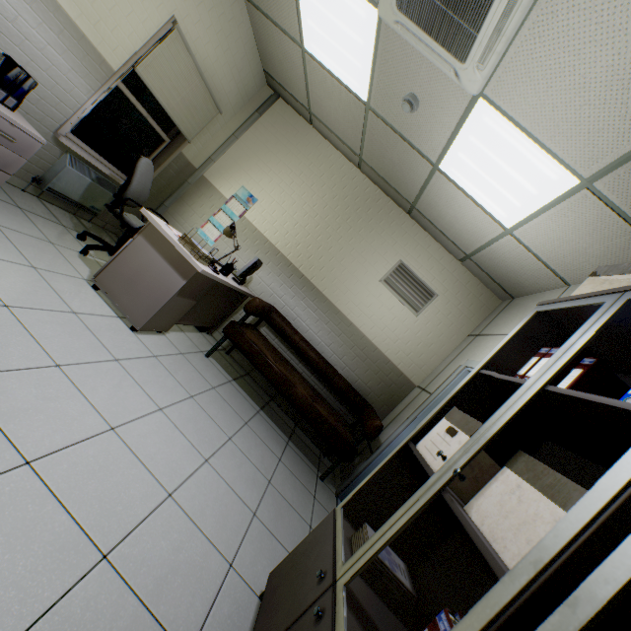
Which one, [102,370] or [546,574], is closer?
[546,574]

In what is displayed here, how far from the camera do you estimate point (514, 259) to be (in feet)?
11.5

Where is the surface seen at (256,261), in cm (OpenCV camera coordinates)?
(-72, -66, 385)

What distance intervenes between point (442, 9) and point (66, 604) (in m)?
3.47

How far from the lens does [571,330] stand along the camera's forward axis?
1.69 m

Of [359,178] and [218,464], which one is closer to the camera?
[218,464]

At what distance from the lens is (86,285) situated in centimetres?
288

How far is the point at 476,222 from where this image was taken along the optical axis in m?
3.51

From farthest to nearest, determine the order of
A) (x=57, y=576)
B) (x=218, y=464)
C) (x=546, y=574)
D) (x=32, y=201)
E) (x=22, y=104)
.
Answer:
(x=32, y=201) > (x=22, y=104) > (x=218, y=464) > (x=57, y=576) > (x=546, y=574)

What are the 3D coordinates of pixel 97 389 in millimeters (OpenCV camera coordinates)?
(-1351, 461, 1952)

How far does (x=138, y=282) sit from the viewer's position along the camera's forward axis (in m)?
2.89

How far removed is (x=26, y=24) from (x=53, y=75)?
401mm

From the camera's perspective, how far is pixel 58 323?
2.16m

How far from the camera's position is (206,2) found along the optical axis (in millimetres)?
3406

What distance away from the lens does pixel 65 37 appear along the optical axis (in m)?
2.78

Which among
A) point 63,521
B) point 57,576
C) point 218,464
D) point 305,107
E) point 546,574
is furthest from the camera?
point 305,107

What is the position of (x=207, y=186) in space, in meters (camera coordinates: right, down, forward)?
(-1.66, -1.98, 4.85)

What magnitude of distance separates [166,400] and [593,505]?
250cm

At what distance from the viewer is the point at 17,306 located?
198cm

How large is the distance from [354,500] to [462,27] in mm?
2930

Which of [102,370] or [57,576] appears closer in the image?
[57,576]

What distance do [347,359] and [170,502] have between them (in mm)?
3091

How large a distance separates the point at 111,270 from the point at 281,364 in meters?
2.10
